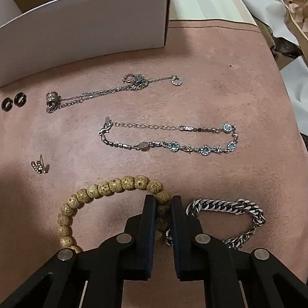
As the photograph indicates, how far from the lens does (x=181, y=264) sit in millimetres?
64

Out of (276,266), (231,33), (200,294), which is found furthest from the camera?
(231,33)

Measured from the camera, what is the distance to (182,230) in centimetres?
8.2

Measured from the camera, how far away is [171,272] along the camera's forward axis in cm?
12.2

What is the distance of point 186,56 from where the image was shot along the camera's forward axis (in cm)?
14.6

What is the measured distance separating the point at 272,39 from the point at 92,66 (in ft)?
1.882

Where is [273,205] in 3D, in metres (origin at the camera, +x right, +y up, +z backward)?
(0.095, -0.042, -0.128)

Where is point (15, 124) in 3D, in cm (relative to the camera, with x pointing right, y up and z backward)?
(-12.7, 2.7, -14.0)

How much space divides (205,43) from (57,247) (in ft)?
0.705

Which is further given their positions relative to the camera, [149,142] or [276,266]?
[149,142]

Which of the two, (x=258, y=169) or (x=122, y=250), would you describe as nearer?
(x=122, y=250)

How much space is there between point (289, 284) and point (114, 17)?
16.9 cm

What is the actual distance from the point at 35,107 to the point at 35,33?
0.065 m

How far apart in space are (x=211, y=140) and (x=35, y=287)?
13.6cm

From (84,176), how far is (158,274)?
0.298 feet

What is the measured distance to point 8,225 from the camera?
0.415 feet

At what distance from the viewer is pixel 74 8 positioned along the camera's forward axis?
89 millimetres

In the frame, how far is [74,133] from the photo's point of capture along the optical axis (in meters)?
0.137

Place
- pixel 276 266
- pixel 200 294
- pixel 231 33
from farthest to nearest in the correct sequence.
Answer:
pixel 231 33 > pixel 200 294 > pixel 276 266

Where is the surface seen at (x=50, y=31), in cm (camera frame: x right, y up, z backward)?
(-7.7, 8.9, -10.3)

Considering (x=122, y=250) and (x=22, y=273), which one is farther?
(x=22, y=273)

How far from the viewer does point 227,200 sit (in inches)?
5.09

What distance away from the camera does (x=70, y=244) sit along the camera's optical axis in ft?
0.397
